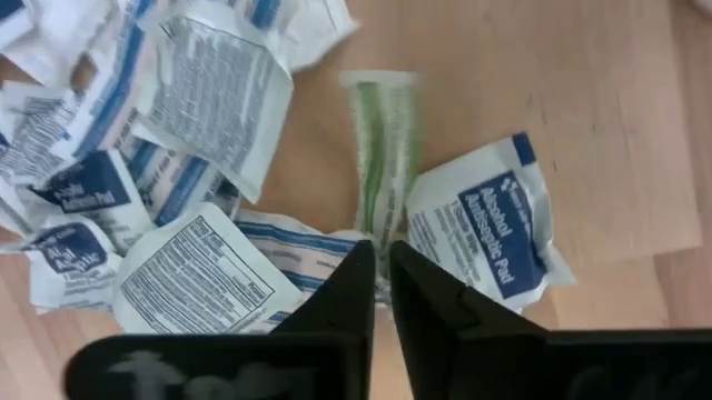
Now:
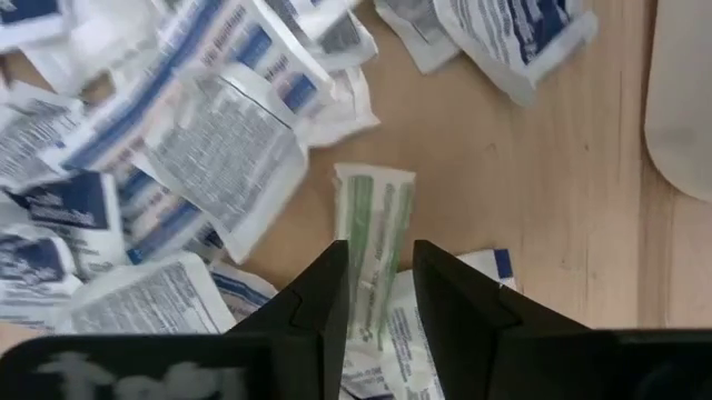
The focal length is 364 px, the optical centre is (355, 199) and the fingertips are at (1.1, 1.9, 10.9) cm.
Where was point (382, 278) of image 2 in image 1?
[401, 187]
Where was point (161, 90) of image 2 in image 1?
[138, 54]
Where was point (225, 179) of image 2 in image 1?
[218, 122]
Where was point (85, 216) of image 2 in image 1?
[106, 195]
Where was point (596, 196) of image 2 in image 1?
[618, 44]
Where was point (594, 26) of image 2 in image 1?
out of view
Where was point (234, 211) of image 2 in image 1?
[236, 152]
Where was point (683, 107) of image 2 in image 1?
out of view
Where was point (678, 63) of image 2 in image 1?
out of view
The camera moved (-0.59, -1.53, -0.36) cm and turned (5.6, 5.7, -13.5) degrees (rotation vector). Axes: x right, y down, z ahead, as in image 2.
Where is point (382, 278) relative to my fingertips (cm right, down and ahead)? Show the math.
Same point in image 1: (401, 187)
Lens distortion: small
Without the rotation = (401, 187) rotated by (-5.6, -5.7, 13.5) degrees = (362, 229)
Parallax in y = 229 - 278 = -49 px
Pixels from centre = 229 - 199 = 30 px
Depth = (focal length * move down - pixels from centre * move ahead) / parallax = (364 * (-1.53) - 30 * (-0.36)) / (-49) = (-556.92 - (-10.8)) / (-49) = -546.12 / (-49) = 11.1 cm
Right of the camera = (x - centre x) * depth / focal length = (382 - 355) * 11.1 / 364 = 0.8 cm
Down from the camera = (y - centre y) * depth / focal length = (278 - 199) * 11.1 / 364 = 2.4 cm
From the fingertips = (right, down, depth) - fingertips = (0.8, 2.4, 11.1) - (1.1, 1.9, 10.9) = (-0.3, 0.5, 0.2) cm
Between the fingers? yes
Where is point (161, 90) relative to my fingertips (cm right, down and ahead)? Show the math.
Same point in image 1: (138, 54)
Lens distortion: small
Without the rotation = (138, 54) rotated by (-5.6, -5.7, 13.5) degrees = (134, 35)
Parallax in y = 35 - 90 = -55 px
Pixels from centre = 35 - 199 = -164 px
Depth = (focal length * move down - pixels from centre * move ahead) / parallax = (364 * (-1.53) - (-164) * (-0.36)) / (-55) = (-556.92 - 59.04) / (-55) = -615.96 / (-55) = 11.2 cm
Right of the camera = (x - centre x) * depth / focal length = (161 - 355) * 11.2 / 364 = -6.0 cm
Down from the camera = (y - centre y) * depth / focal length = (90 - 199) * 11.2 / 364 = -3.4 cm
From the fingertips = (right, down, depth) - fingertips = (-6.0, -3.4, 11.2) - (1.1, 1.9, 10.9) = (-7.1, -5.3, 0.3) cm
Between the fingers? no
